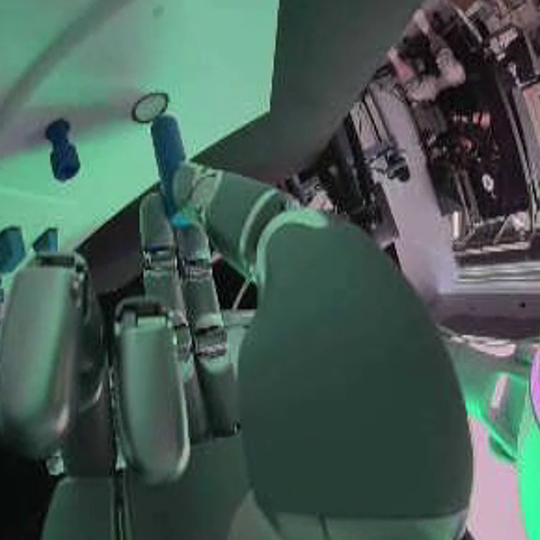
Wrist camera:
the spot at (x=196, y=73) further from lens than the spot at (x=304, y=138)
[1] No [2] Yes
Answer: [1]
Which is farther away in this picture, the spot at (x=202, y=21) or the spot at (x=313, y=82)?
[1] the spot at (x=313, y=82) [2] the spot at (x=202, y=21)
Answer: [1]
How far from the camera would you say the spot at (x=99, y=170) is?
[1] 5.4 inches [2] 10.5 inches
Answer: [1]
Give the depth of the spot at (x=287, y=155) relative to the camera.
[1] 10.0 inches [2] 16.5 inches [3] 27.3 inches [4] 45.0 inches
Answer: [2]
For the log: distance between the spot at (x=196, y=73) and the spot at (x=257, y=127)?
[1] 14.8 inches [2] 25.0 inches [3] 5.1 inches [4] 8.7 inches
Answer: [3]
